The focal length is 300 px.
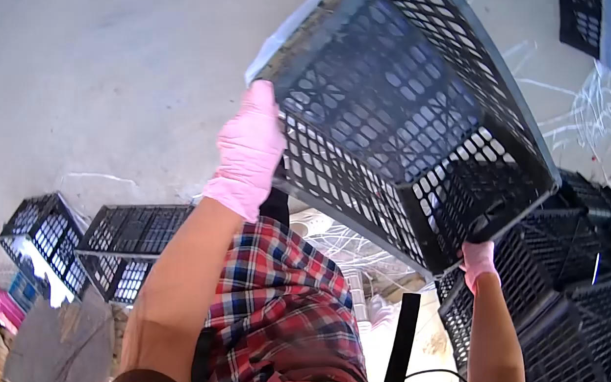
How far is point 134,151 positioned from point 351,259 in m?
1.07

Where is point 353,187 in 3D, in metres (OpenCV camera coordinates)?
(0.089, -0.007, 0.560)

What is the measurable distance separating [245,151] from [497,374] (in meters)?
0.39

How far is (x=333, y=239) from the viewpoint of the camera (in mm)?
1295

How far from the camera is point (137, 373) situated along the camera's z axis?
0.582 ft

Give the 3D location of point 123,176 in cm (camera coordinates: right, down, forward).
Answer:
(-73.7, -7.7, 106.1)

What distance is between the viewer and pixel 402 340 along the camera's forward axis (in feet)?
1.32

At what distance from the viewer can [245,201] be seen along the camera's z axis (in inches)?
12.28

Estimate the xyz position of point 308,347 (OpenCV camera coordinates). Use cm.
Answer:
(0.2, 21.2, 37.1)

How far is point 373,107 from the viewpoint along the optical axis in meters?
0.63

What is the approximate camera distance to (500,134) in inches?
22.21

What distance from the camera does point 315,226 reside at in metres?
1.18

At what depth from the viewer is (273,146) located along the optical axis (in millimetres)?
324

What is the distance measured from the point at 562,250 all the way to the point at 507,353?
0.66 meters

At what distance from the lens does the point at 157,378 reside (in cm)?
18.3

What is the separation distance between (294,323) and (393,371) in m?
0.17
